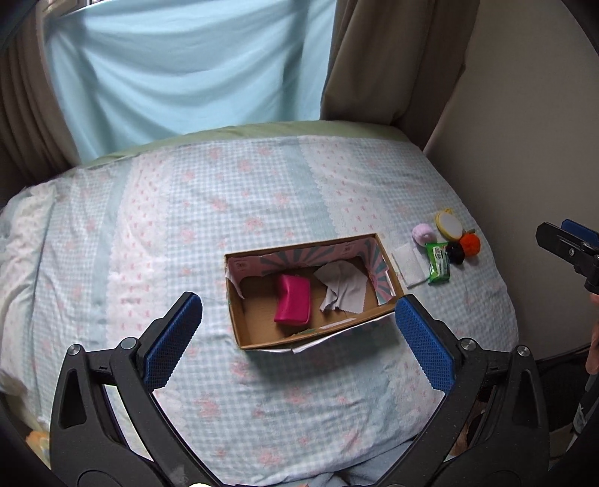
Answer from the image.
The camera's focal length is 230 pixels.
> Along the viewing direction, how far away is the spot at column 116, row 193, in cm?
Around 53.7 centimetres
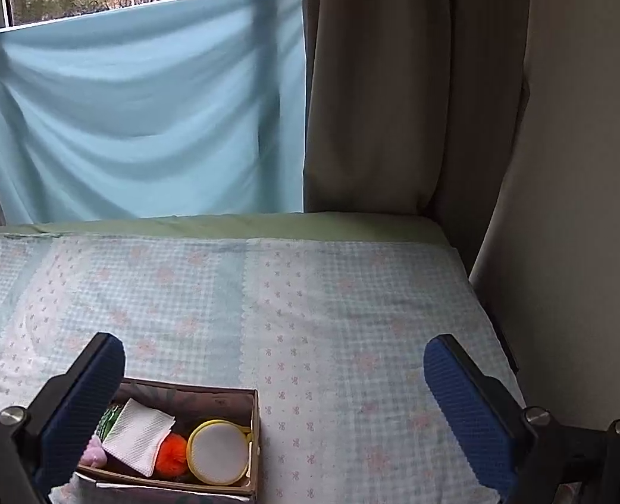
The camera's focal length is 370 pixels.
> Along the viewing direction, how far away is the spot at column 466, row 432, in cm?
Around 9.0 centimetres
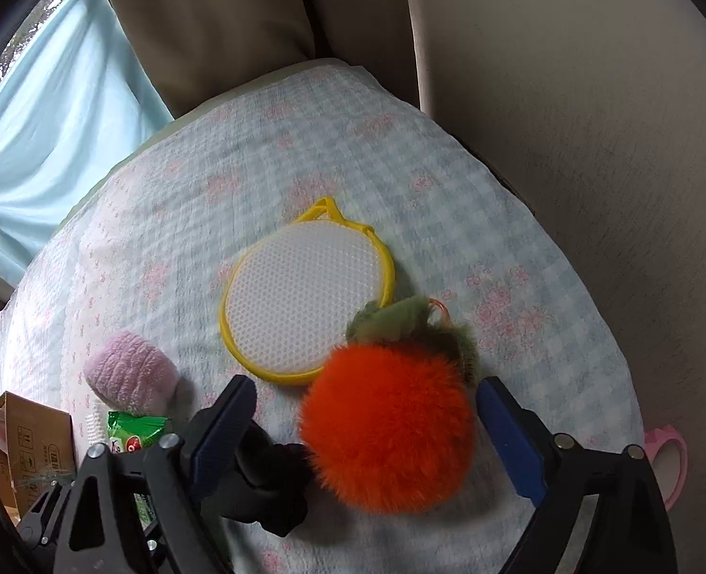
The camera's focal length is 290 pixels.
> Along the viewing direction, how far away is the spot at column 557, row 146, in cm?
Around 25.4 centimetres
